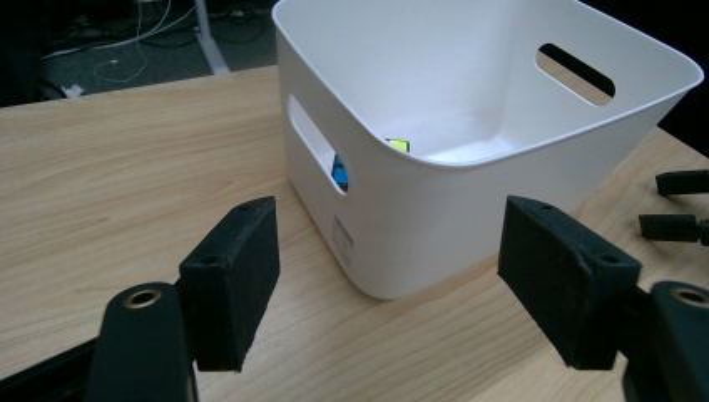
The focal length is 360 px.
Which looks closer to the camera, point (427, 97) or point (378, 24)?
point (378, 24)

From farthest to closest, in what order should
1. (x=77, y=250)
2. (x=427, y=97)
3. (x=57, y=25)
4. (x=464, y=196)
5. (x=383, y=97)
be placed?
(x=57, y=25)
(x=427, y=97)
(x=383, y=97)
(x=77, y=250)
(x=464, y=196)

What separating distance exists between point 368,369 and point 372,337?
0.021 meters

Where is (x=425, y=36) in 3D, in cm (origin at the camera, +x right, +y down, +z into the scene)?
(6.3, -14.8, 32.3)

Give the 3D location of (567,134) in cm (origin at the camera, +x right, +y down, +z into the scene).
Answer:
(10.3, -3.2, 17.4)

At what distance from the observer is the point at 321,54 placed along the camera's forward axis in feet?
0.923

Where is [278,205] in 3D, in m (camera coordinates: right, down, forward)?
(-0.066, 0.003, 0.316)

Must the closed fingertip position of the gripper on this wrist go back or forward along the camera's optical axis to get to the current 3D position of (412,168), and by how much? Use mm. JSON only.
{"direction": "forward", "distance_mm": 40}

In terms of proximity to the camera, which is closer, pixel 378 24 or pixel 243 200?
pixel 378 24

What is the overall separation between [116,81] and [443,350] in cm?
169.7

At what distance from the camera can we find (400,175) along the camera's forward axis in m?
0.160

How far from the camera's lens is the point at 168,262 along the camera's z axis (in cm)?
26.8

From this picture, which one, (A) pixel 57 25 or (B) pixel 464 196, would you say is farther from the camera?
(A) pixel 57 25

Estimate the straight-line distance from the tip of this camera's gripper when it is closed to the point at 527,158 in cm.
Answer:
9.7

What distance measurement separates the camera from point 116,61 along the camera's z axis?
1.551m

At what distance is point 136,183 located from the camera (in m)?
0.312

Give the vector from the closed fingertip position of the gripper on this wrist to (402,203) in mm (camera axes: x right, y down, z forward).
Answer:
(13, -6, 61)

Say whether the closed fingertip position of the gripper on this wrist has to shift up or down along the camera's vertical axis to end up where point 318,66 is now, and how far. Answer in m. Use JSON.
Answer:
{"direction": "up", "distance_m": 0.114}

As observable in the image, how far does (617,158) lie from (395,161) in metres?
0.198

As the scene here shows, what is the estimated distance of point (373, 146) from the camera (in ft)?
0.527

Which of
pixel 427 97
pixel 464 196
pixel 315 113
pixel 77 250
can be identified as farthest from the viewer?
pixel 427 97

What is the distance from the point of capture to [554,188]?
231 mm

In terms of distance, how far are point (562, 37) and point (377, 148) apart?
0.267m

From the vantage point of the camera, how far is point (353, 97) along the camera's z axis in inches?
12.95

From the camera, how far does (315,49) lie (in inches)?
10.80

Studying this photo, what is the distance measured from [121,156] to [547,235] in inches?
14.24
